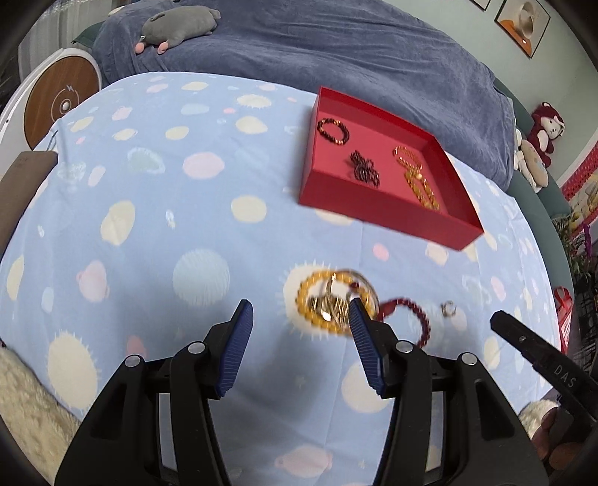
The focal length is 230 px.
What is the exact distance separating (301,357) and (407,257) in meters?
0.156

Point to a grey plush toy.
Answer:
(175,26)

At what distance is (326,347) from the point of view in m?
0.162

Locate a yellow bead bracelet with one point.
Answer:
[422,190]

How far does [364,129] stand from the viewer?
1.189ft

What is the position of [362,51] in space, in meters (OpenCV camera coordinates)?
(0.313, -0.951, 0.818)

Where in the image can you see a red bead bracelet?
[409,316]

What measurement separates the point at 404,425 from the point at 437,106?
128.6 cm

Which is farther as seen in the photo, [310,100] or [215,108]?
[310,100]

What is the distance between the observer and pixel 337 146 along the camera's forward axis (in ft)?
1.007

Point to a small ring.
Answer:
(448, 308)

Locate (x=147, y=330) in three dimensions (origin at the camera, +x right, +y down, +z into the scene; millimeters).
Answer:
(-110, 63, 131)

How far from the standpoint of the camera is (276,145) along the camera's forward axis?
27.3 cm

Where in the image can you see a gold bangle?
(405, 157)

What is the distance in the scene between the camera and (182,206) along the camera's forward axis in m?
0.193

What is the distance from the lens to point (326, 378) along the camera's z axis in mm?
149

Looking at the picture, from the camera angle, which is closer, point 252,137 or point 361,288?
point 361,288

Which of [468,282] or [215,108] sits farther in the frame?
[215,108]

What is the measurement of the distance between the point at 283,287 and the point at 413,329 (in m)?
0.129

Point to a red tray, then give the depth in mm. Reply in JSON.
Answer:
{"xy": [388, 221], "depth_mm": 234}

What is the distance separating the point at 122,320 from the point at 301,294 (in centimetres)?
14.5

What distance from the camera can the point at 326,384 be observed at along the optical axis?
0.481ft

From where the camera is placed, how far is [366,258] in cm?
21.6
